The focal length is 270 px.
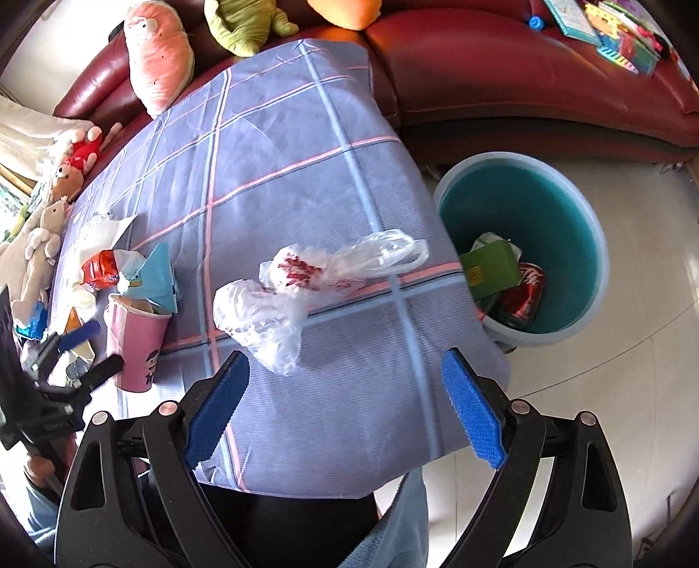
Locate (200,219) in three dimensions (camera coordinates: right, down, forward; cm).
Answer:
(-16.5, -7.1, 27.0)

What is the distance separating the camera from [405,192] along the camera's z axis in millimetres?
217

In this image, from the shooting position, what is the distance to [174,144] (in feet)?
1.184

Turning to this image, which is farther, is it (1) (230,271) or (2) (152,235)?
(2) (152,235)

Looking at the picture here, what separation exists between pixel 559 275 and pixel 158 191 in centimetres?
61.5

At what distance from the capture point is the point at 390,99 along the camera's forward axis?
0.428 m

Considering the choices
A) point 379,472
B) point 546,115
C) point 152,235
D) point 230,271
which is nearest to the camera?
point 379,472

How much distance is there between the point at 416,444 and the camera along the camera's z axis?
160 mm

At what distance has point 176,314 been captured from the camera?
0.237m

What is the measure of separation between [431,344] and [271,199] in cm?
19.5

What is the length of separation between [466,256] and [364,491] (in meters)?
0.283

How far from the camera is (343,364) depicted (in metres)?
0.186

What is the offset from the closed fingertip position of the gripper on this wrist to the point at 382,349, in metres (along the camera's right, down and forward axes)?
(0.025, 0.011, 0.053)

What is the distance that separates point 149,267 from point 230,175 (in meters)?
0.142

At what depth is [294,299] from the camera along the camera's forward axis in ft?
0.572

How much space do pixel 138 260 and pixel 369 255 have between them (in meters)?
0.250

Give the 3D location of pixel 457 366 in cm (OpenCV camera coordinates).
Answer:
(4.5, 3.4, 9.7)

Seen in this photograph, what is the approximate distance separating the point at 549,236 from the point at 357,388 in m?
0.354

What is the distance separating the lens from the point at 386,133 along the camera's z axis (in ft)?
0.809

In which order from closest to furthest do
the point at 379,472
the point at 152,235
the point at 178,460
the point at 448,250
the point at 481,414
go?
the point at 178,460
the point at 481,414
the point at 379,472
the point at 448,250
the point at 152,235

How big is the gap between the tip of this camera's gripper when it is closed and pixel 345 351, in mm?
61

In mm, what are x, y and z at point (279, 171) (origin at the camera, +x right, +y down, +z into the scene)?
(-69, -116, 260)

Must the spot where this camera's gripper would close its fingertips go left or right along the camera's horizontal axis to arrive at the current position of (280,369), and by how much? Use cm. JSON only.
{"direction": "left", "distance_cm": 4.7}

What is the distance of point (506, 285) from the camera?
0.285 m

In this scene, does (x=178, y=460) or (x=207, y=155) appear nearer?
(x=178, y=460)

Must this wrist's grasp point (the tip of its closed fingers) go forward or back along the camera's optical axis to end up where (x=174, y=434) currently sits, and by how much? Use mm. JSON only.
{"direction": "back", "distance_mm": 71}

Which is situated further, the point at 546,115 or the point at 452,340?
the point at 546,115
